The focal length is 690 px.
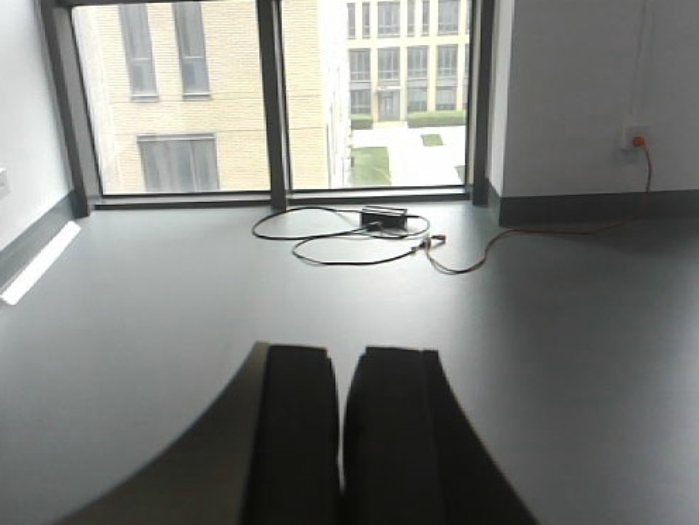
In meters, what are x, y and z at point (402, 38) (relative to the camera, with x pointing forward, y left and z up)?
(2.852, -0.219, 0.924)

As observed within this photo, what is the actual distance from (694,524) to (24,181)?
7.391 feet

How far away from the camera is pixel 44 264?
7.990ft

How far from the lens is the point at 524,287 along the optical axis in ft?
7.198

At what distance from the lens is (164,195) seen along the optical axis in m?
3.059

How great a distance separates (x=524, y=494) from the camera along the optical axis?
4.526 feet

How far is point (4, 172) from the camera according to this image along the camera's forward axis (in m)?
2.304

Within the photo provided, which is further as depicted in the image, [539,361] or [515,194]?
[515,194]

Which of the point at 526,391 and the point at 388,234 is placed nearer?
the point at 526,391

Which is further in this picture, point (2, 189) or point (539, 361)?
point (2, 189)

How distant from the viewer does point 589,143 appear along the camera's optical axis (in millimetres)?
2614

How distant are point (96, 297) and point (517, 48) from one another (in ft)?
5.522

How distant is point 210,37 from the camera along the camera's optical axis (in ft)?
9.181

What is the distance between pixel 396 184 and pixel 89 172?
52.01 inches

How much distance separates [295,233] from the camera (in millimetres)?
2694

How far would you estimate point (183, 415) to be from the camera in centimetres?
163.8

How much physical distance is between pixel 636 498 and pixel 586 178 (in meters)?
1.559

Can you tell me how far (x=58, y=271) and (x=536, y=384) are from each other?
5.430 ft

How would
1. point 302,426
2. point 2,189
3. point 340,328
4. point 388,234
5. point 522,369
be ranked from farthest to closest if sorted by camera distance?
point 388,234 → point 2,189 → point 340,328 → point 522,369 → point 302,426

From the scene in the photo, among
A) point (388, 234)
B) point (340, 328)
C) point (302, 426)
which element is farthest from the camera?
point (388, 234)

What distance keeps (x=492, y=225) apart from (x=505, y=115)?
0.418 m

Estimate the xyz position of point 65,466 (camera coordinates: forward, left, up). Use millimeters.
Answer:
(1492, 609, -437)

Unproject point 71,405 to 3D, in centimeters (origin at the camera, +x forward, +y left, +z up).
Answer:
(169.9, 68.2, -35.1)
